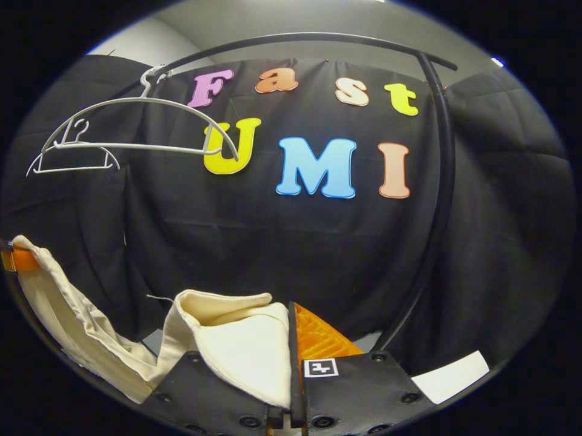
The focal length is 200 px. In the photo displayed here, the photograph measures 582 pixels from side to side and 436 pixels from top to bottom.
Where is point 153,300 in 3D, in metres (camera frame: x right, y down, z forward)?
(-0.846, 0.574, 0.865)

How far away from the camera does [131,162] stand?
748 millimetres

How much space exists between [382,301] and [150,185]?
1.386 metres

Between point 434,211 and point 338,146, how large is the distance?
0.577 metres

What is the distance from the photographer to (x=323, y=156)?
77.3 cm

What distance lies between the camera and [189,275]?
0.816 meters

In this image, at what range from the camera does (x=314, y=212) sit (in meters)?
0.794

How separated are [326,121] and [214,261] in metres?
0.878

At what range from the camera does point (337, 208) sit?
2.600 feet

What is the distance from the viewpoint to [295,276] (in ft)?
2.693

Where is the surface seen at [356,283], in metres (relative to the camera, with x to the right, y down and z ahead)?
(0.311, 0.349, 0.836)

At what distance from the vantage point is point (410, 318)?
0.809m

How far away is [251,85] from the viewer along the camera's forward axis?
74.3cm

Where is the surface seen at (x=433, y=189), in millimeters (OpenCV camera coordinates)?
(684, -161, 739)

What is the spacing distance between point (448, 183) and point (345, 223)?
1.878 ft

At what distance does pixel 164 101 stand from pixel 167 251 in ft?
2.755

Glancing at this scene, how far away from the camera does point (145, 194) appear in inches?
30.77

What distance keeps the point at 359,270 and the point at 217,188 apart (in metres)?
0.762
